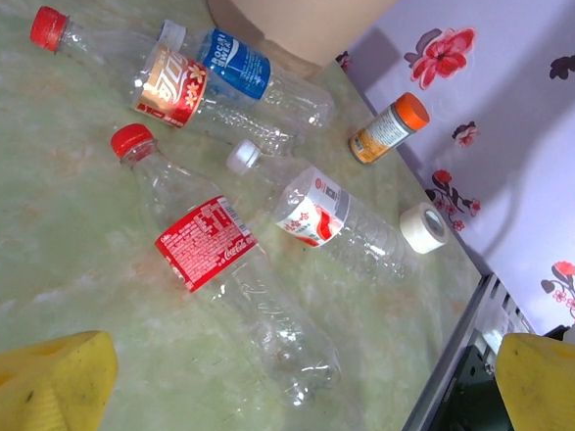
1. If the red-and-gold-label bottle at (167, 82) were moved farther out on its current side of the gripper, which way would it go in the image, left or right?
left
2. If the goal is to get the red-and-gold-label bottle at (167, 82) nearer the photo's vertical midline, should I tap its right or left side?
left
3. Poking the white-capped bottle at (315, 212) so it drifts toward the red-label bottle at (205, 245): left or right side, as the camera sees it?
right
4. Would a sideways shift to the camera's left take the gripper toward or away from the blue-label bottle at (237, 59)?
toward
5. If the robot visits the red-label bottle at (205, 245) first and then the white-capped bottle at (315, 212), which way does it travel between them, left or right?
right
6. Suppose a laser rangefinder on the camera measures both. Which reflection returns later, the blue-label bottle at (237, 59) or the red-label bottle at (205, 245)?
the blue-label bottle
